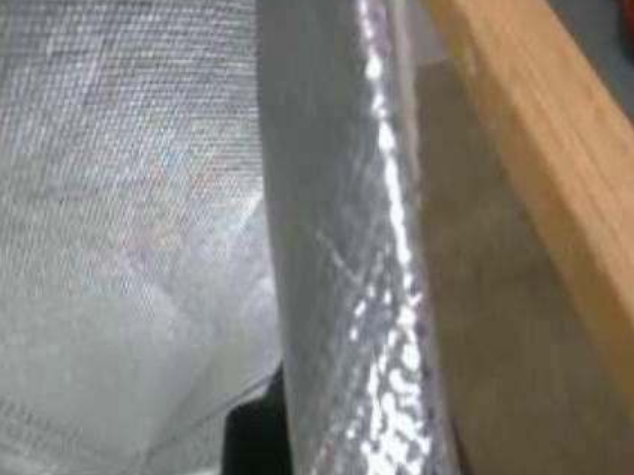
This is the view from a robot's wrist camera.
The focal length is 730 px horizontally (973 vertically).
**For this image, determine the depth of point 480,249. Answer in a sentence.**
The camera is 128.5 centimetres from point 480,249.

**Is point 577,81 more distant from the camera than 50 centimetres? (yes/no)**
no

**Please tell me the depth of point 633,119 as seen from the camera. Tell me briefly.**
Close to 26.3 centimetres.

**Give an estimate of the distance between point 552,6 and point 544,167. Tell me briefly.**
Around 8.0 centimetres.

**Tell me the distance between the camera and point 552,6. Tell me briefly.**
31.1 centimetres.

